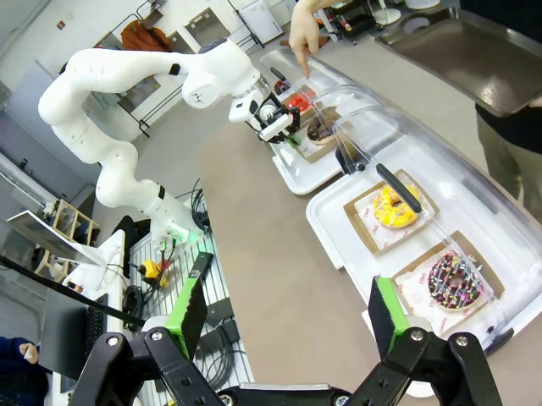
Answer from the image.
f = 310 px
(1) What's nearer the camera in this picture, point (318, 354) or point (163, 286)? Answer in a sentence.
Solution: Point (318, 354) is in front.
(2) What's nearer the camera in this picture, point (57, 378) or point (55, 145)? Answer in a sentence.
Solution: Point (57, 378) is in front.
(3) What's nearer the camera in this picture, point (283, 218) or point (151, 215)? Answer in a sentence.
Solution: Point (283, 218) is in front.
(4) How far is point (440, 195) from where the picture was taken? Tell me briefly.
Solution: Depth: 51.3 centimetres.
(5) Any idea how far point (163, 286) is from point (57, 378)? Answer in a sentence.
Solution: They're about 72.6 centimetres apart.
(6) What's the distance between point (151, 215) and point (55, 145)? Answer in a sentence.
Solution: My estimate is 416.5 centimetres.
